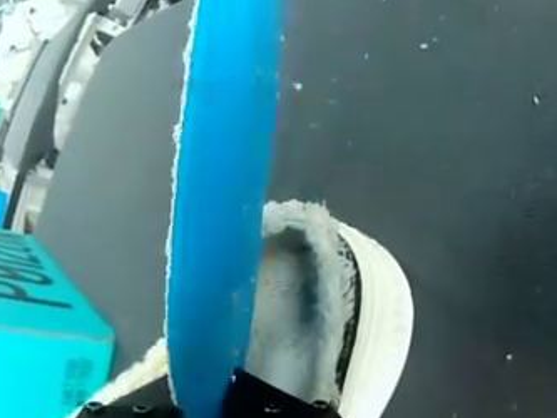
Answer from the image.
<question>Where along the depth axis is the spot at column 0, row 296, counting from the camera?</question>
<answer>22 cm.</answer>
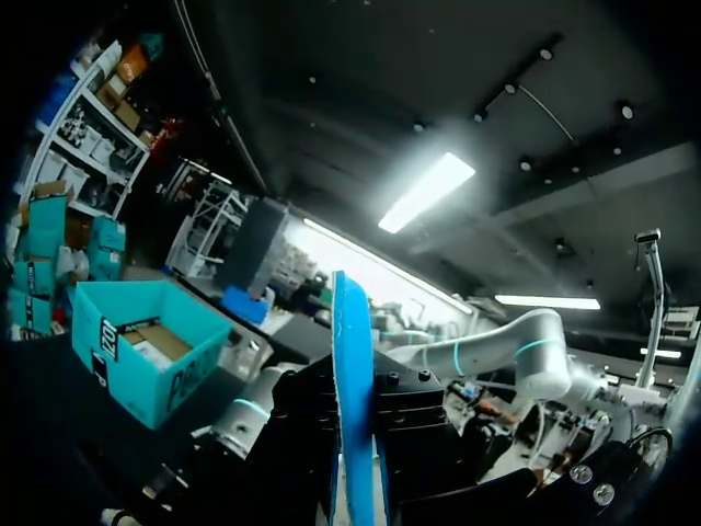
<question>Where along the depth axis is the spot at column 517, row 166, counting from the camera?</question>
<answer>176 cm.</answer>
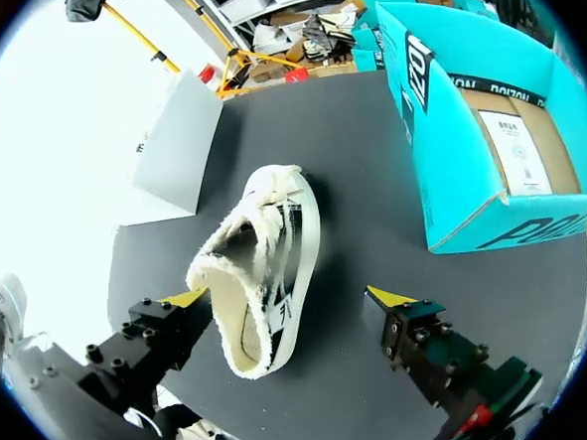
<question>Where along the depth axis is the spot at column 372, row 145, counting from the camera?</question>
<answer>26 cm.</answer>
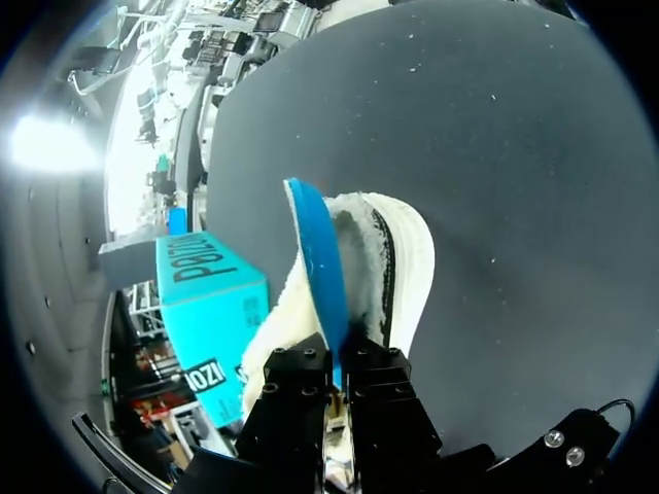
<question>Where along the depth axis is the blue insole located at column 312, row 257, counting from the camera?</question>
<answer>10 cm.</answer>
